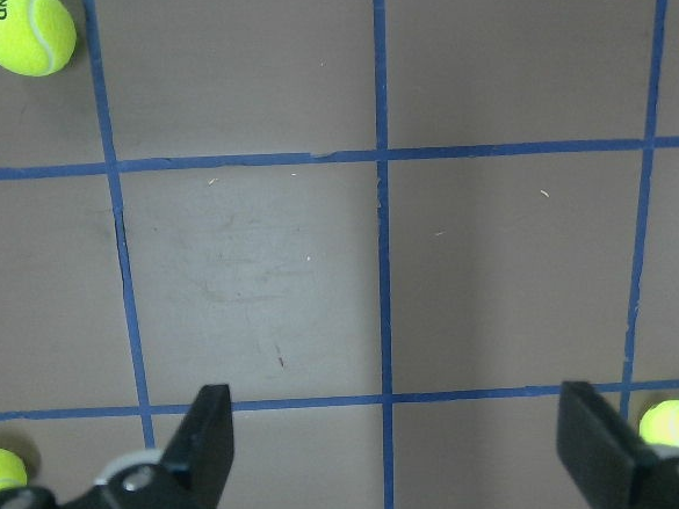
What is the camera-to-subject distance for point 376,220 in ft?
1.611

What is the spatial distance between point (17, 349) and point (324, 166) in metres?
0.338

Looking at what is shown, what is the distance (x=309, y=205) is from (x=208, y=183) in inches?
3.58

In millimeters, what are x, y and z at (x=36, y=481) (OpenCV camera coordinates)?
(-306, 230, 552)

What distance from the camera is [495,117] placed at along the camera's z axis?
470 millimetres

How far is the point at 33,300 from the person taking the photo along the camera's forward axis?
509 millimetres

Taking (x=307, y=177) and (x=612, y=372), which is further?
(x=612, y=372)

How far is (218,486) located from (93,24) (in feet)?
1.453

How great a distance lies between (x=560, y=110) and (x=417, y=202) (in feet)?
0.481

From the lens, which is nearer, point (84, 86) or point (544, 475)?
point (84, 86)

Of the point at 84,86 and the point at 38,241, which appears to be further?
the point at 38,241

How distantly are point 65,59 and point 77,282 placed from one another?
0.637 ft

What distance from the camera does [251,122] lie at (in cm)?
47.2

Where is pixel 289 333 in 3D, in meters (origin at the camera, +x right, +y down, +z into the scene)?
(-0.047, 0.075, 0.516)

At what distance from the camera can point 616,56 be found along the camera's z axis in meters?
0.458

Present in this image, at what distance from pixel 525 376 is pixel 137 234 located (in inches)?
15.34

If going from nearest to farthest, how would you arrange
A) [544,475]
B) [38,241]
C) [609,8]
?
1. [609,8]
2. [38,241]
3. [544,475]

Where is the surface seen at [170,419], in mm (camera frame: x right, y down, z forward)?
(-166, 162, 536)

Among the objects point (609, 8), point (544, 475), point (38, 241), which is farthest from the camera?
point (544, 475)

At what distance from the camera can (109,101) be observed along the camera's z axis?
18.46 inches

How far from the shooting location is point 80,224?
49.2 cm

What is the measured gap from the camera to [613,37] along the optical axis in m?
0.455

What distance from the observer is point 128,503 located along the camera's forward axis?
9.3 centimetres
